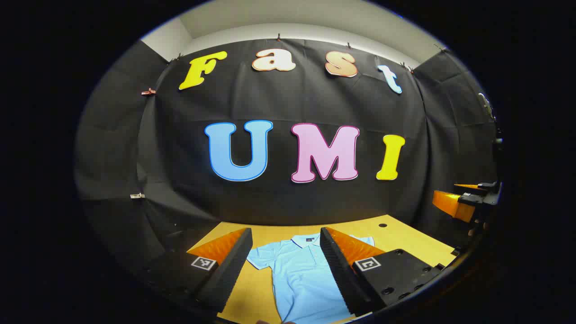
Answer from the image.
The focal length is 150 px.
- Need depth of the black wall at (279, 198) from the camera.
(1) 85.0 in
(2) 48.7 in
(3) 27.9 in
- (3)
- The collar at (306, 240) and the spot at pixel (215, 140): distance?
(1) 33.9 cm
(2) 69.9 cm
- (2)
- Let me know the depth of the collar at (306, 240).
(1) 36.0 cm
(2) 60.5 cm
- (2)
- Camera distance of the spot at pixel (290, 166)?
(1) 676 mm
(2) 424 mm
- (1)
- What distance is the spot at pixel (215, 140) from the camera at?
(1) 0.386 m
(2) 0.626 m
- (2)
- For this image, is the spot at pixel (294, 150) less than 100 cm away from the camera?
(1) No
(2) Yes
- (2)
